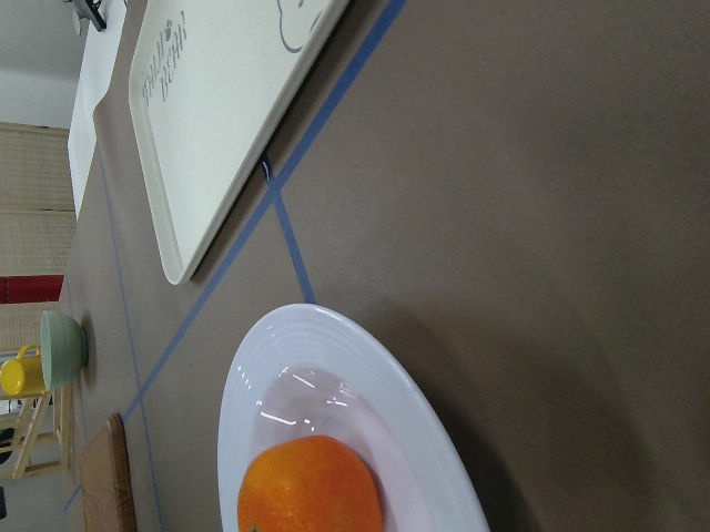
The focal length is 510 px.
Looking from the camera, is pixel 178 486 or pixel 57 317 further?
pixel 57 317

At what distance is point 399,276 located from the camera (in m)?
0.237

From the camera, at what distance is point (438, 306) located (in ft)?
0.717

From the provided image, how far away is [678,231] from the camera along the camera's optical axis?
0.144 metres

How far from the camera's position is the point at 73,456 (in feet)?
3.404

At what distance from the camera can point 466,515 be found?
164mm

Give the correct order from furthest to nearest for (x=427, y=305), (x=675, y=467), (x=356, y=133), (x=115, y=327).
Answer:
(x=115, y=327), (x=356, y=133), (x=427, y=305), (x=675, y=467)

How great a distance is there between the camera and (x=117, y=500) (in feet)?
2.207

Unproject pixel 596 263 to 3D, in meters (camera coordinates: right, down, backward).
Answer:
(0.076, 0.000, -0.163)

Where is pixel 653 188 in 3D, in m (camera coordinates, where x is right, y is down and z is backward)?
(0.087, -0.022, -0.149)

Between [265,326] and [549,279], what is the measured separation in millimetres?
148

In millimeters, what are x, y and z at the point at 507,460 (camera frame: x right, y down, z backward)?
(57, 74, -193)

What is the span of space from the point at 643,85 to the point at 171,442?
0.516m

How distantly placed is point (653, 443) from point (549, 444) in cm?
3.6

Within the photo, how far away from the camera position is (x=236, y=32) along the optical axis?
36.1cm

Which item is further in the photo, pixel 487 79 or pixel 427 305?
pixel 427 305

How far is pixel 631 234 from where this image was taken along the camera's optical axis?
15.4cm

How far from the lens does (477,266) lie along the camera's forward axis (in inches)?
7.91

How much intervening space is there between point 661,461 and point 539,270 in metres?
0.068

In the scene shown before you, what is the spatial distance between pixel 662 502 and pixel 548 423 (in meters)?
0.040

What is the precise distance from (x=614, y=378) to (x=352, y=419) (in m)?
0.128

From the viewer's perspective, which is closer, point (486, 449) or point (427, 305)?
point (486, 449)

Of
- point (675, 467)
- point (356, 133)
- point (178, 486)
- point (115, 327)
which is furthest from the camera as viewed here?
point (115, 327)
